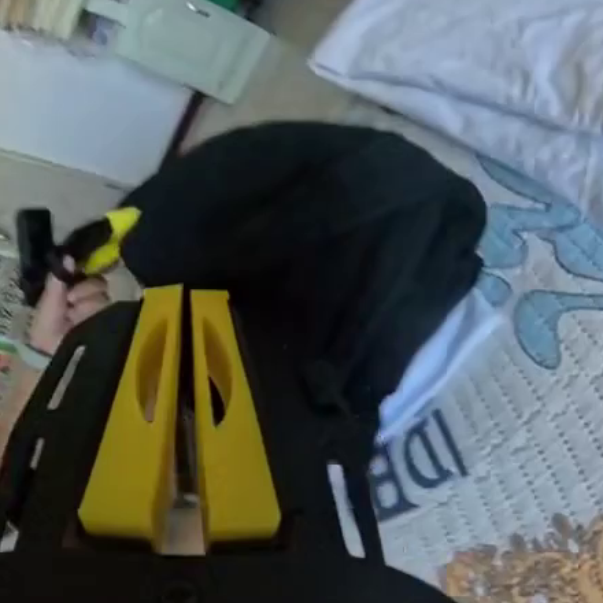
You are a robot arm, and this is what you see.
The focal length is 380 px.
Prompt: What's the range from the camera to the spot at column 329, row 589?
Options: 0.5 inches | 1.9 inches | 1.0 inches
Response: 1.9 inches

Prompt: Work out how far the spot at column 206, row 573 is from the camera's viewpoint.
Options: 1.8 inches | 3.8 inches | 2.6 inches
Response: 1.8 inches

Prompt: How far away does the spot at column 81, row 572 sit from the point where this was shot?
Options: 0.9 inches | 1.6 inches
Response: 1.6 inches

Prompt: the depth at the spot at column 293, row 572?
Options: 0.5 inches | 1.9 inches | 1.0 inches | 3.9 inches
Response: 1.9 inches

